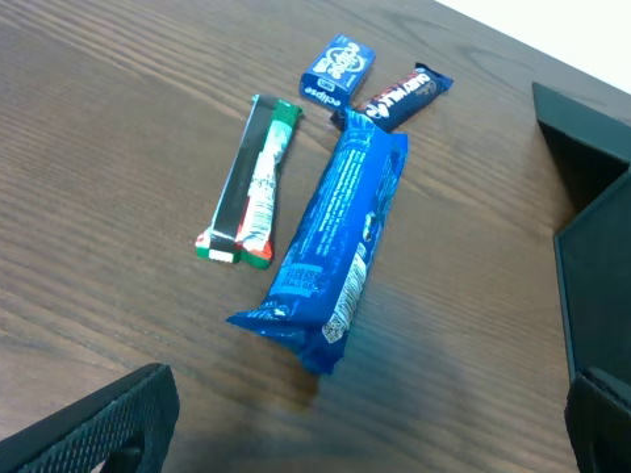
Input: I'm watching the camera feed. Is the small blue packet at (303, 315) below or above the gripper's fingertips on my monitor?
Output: above
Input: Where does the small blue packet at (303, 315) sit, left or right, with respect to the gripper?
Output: left
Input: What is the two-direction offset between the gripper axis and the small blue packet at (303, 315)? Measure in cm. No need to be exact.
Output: 3 cm left; 4 cm down
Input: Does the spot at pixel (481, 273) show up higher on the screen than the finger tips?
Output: yes
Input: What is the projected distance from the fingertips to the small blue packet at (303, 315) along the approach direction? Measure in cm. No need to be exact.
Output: 8 cm
